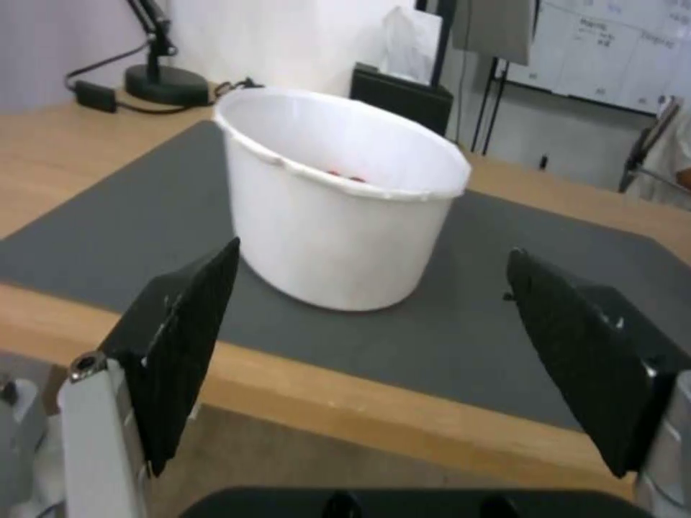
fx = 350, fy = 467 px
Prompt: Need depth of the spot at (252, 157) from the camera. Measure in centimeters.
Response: 24.6

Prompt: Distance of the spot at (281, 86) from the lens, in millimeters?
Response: 804

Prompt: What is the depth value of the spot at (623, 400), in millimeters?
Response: 78

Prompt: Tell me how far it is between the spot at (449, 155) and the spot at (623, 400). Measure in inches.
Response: 11.2

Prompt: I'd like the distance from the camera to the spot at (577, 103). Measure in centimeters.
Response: 276.3

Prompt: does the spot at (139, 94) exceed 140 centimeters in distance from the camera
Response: no

